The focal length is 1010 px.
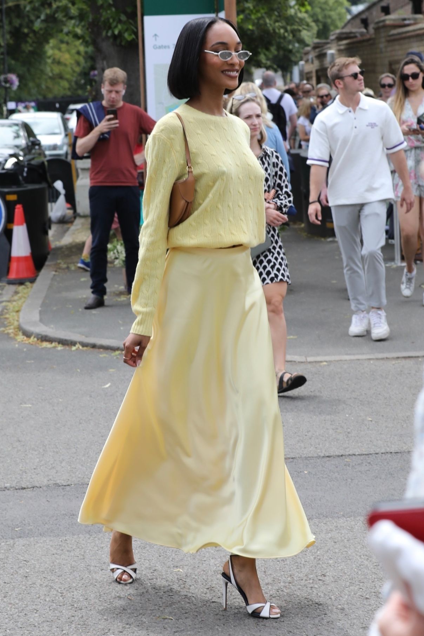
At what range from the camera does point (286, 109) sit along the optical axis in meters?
16.0

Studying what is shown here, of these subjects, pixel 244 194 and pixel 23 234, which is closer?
pixel 244 194

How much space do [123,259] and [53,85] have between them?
57.3 metres

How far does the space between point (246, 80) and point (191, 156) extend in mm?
29448

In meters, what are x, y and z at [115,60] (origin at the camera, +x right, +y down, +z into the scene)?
(-1.44, -3.83, 14.99)

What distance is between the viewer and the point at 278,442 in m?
3.52

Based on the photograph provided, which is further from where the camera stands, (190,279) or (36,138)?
(36,138)

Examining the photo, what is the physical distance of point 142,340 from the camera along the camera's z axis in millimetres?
3626

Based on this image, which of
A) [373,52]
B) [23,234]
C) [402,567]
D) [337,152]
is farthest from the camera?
[373,52]

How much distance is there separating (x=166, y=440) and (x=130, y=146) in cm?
643

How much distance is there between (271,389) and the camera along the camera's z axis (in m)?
3.58

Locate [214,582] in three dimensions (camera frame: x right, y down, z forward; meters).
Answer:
(0.01, 1.02, 3.90)

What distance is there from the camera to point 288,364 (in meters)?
7.54

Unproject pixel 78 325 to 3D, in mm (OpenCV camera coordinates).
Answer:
(-1201, 66, 9066)

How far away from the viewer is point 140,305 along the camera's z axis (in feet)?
11.9

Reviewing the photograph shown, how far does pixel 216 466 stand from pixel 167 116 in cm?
126

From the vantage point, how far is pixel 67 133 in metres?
28.1

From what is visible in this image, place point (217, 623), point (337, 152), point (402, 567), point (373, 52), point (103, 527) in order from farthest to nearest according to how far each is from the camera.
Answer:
1. point (373, 52)
2. point (337, 152)
3. point (103, 527)
4. point (217, 623)
5. point (402, 567)

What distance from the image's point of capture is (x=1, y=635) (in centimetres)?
348

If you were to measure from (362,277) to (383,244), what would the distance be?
0.40 m

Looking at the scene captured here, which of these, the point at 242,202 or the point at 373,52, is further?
the point at 373,52

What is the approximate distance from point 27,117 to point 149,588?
2742cm

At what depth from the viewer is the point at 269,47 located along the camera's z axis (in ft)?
125
